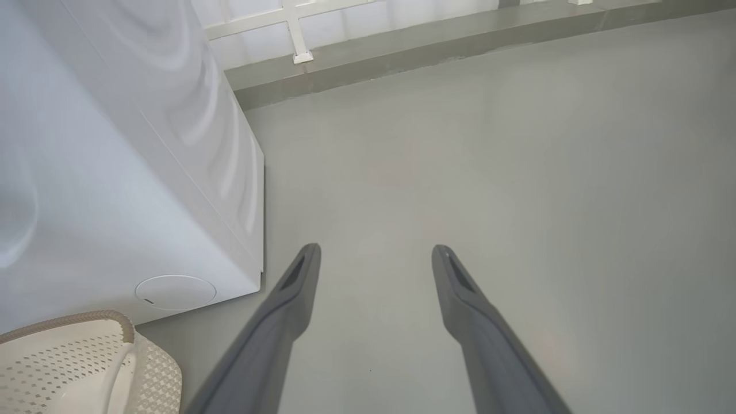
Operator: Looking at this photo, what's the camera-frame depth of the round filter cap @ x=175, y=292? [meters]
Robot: Approximately 0.439 m.
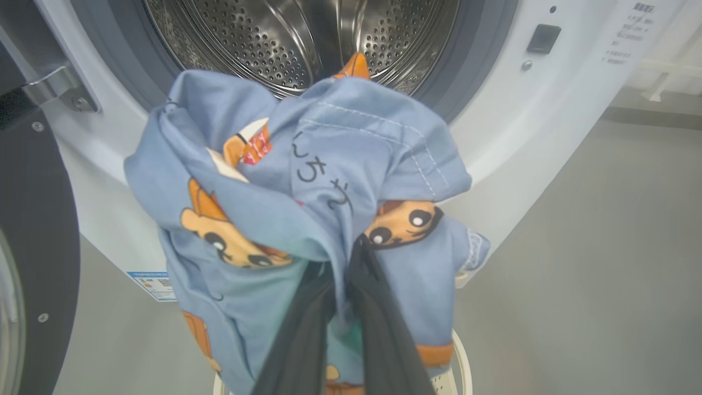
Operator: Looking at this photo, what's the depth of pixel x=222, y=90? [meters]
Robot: Approximately 0.104 m.
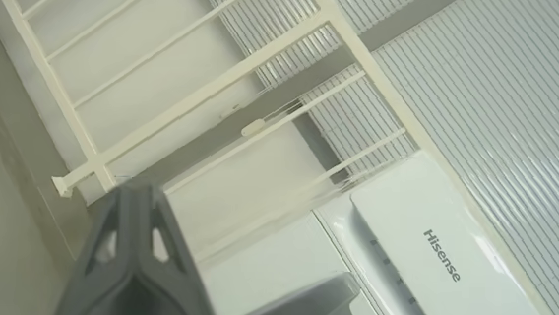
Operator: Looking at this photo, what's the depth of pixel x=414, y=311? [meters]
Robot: Approximately 0.535 m.
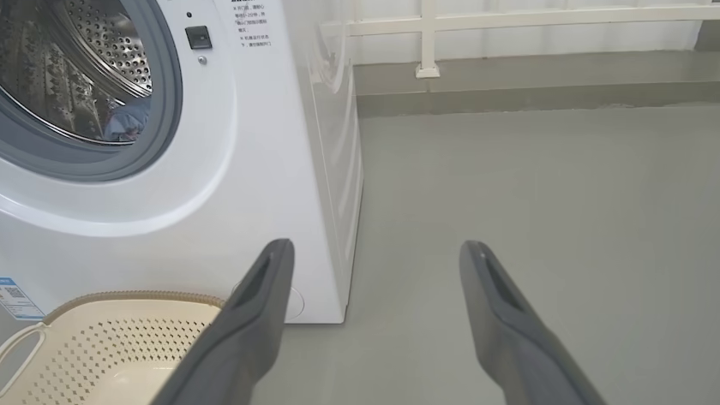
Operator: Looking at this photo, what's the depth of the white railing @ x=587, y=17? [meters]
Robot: Approximately 1.217 m.
